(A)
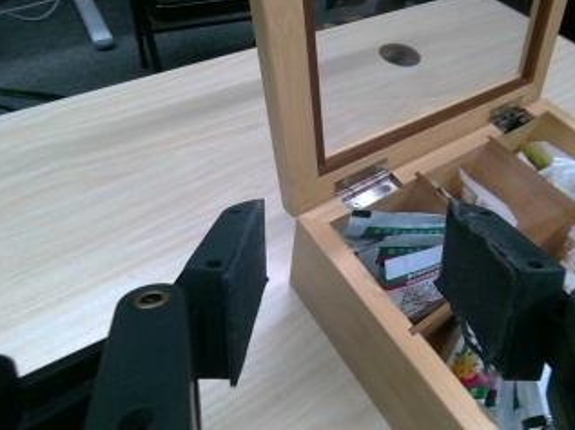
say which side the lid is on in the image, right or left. right
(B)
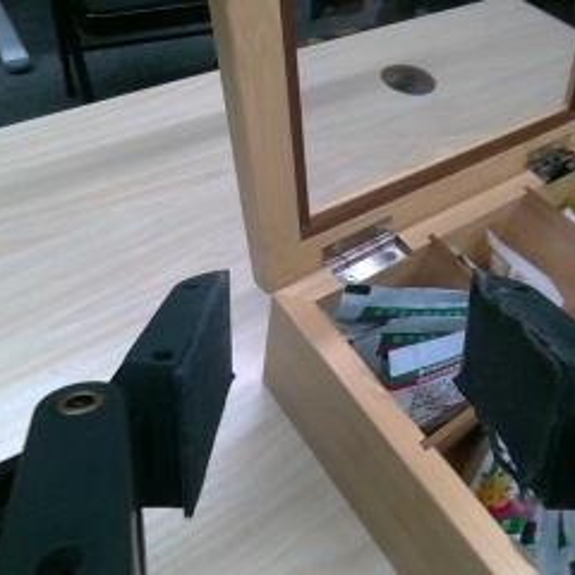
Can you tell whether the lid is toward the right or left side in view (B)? right
